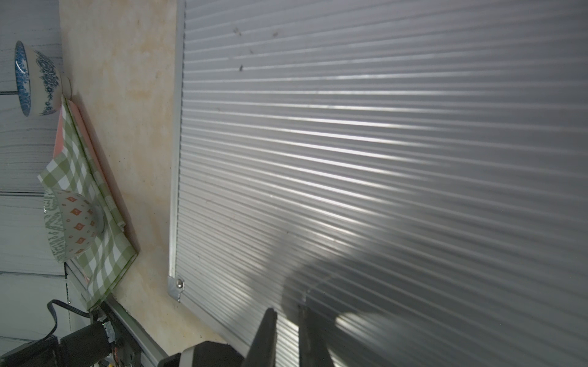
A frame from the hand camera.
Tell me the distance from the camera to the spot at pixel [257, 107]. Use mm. As far as I can tell, the spot at pixel [257, 107] is 92 mm from the camera.
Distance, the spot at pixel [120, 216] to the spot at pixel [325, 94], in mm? Straight-line distance, the spot at pixel [120, 216] to the spot at pixel [325, 94]: 280 mm.
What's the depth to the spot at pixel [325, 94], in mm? The estimated depth of the spot at pixel [325, 94] from the camera is 74 mm.
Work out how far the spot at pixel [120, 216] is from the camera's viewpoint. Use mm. From the lens, the spot at pixel [120, 216] is about 244 mm away.
